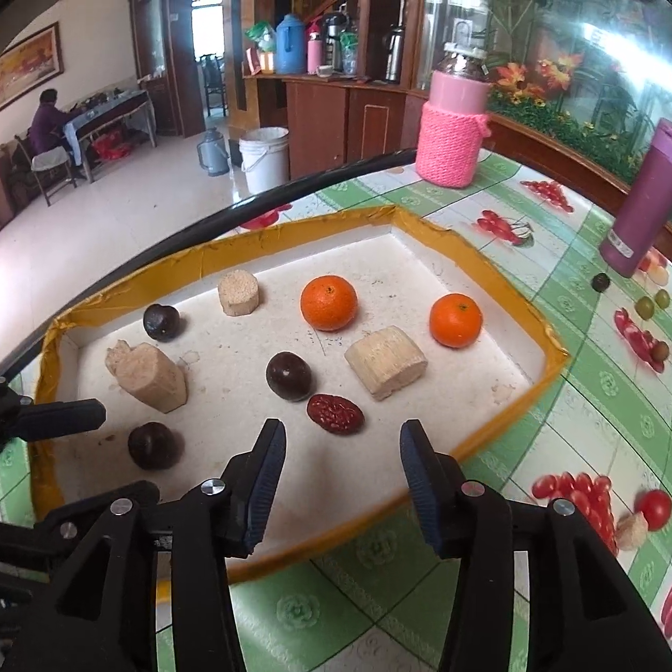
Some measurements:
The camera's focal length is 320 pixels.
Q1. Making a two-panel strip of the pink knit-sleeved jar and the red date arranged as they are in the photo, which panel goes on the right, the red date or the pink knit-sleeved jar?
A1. the pink knit-sleeved jar

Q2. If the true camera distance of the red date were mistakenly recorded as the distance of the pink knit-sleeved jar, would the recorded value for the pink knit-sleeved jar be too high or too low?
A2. too low

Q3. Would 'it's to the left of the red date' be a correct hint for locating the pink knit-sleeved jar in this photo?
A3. no

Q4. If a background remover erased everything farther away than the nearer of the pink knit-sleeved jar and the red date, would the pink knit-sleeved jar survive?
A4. no

